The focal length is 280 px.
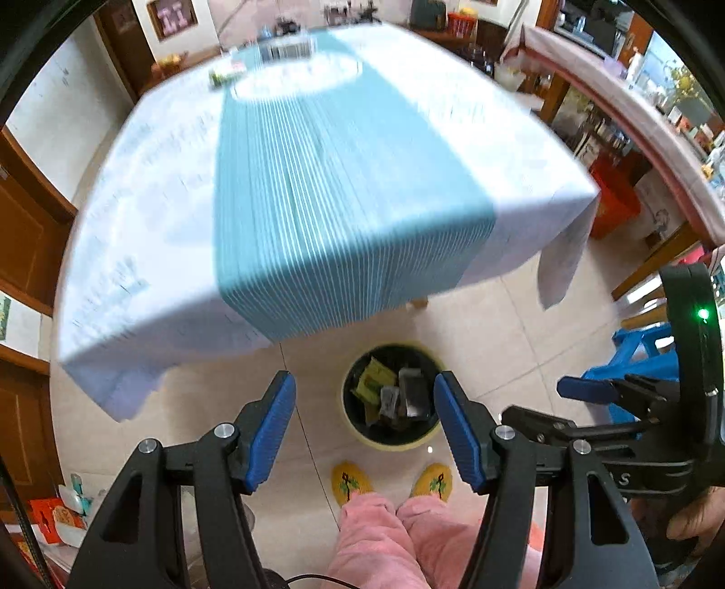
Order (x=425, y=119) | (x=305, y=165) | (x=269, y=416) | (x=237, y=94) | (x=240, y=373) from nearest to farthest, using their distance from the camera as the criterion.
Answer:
(x=269, y=416) → (x=305, y=165) → (x=425, y=119) → (x=237, y=94) → (x=240, y=373)

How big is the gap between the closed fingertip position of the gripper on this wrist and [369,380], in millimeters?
519

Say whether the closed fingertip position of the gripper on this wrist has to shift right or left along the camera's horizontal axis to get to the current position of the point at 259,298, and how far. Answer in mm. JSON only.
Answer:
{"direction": "left", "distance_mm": 76}

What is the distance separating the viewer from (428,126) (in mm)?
237

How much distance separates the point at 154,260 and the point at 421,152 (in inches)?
10.01

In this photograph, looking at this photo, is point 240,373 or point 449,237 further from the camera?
point 240,373

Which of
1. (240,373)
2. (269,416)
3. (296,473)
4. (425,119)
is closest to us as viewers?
(269,416)

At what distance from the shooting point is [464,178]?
8.26 inches

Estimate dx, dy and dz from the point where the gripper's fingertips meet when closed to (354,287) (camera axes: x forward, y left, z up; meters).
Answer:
(0.101, 0.005, 0.051)

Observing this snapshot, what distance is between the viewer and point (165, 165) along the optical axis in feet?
0.768

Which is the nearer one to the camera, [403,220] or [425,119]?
[403,220]

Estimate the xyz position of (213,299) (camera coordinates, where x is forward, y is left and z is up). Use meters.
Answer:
(0.181, 0.107, 0.005)

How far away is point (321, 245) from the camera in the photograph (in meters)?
0.188

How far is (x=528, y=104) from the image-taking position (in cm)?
138.0

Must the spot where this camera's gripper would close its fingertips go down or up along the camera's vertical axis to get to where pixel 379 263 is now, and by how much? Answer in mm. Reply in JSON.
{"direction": "up", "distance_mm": 68}

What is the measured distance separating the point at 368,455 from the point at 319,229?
69.4 cm

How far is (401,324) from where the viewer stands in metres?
0.824

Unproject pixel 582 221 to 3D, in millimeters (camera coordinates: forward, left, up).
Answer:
(255, -278, 107)

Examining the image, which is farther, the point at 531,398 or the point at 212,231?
the point at 531,398

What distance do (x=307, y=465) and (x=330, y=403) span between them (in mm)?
198

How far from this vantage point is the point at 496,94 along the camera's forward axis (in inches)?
10.89

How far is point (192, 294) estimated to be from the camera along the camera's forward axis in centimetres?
17.8

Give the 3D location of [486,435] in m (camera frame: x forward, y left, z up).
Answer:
(0.073, -0.038, -0.039)

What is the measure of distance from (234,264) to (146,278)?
0.299 ft

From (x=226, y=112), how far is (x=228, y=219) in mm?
205

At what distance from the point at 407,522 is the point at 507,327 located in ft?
2.150

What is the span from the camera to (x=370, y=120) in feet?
0.788
